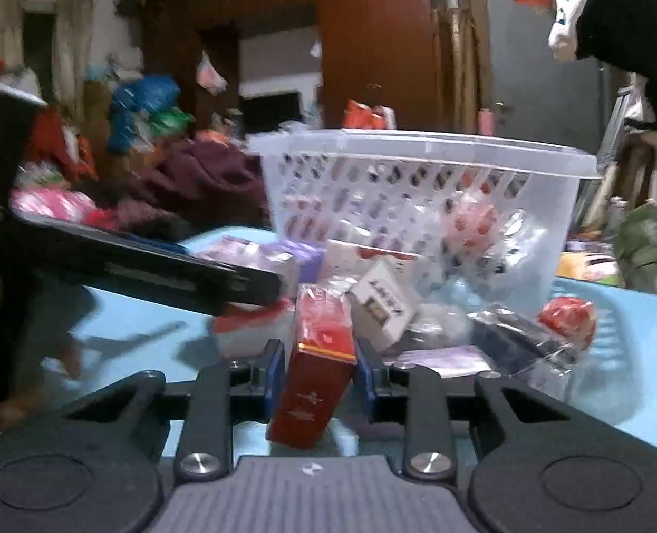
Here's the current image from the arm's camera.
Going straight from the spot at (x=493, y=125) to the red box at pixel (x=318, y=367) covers 2.68 metres.
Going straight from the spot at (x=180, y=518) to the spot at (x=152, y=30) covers 4.00 metres.
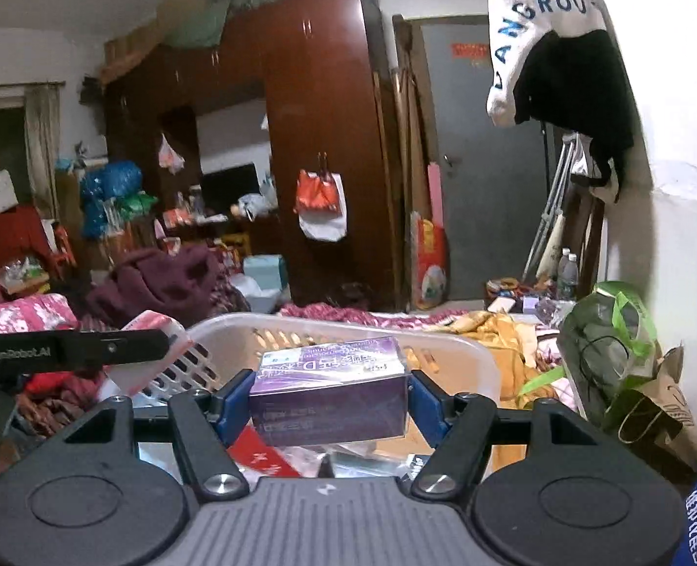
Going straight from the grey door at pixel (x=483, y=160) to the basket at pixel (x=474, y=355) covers 2.37 metres.
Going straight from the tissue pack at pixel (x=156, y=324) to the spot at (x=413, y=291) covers 2.42 metres.
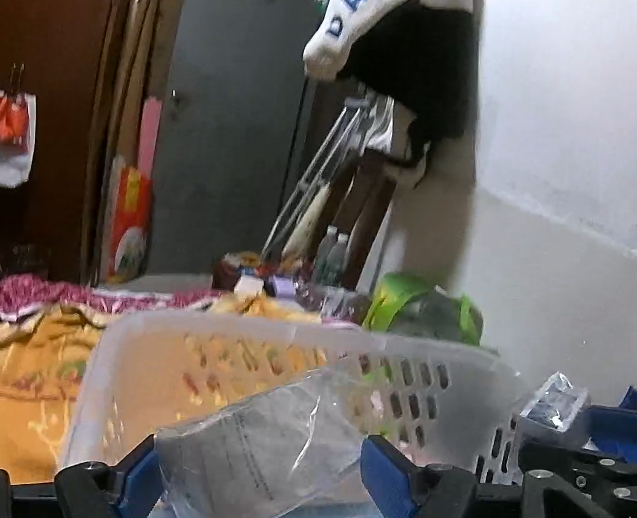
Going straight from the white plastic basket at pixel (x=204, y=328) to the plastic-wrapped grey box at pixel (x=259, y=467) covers 0.15 metres.
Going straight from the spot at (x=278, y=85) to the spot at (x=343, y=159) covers 1.00 metres.
